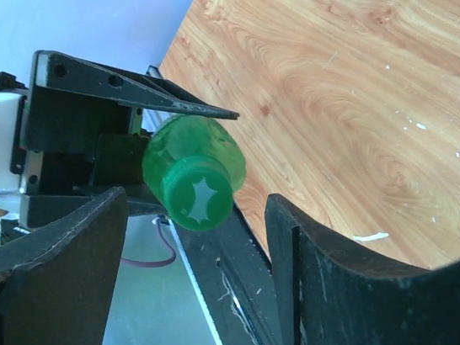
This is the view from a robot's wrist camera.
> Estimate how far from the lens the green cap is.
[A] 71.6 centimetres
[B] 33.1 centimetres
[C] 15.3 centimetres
[C]
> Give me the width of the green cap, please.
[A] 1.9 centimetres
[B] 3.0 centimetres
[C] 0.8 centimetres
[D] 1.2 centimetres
[B]
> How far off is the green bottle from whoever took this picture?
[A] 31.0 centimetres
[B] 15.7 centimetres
[B]
